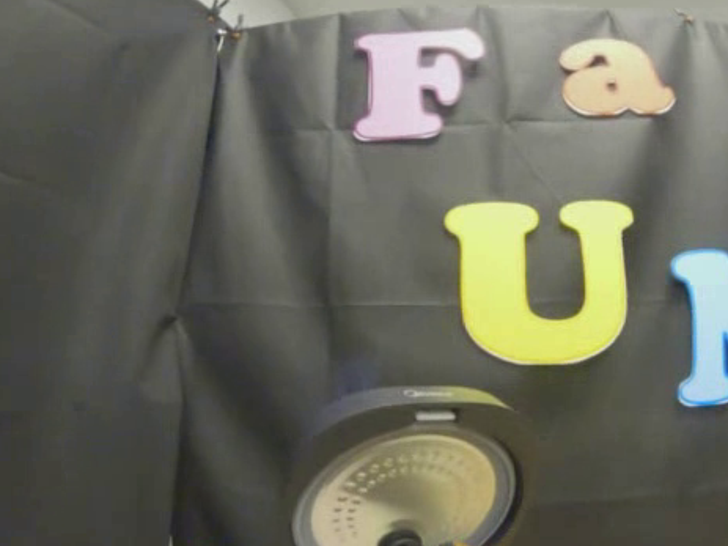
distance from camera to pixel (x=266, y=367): 94.5 cm
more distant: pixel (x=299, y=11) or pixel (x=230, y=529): Pixel (x=299, y=11)
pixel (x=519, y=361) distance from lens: 83.7 cm
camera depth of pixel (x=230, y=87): 120.2 cm
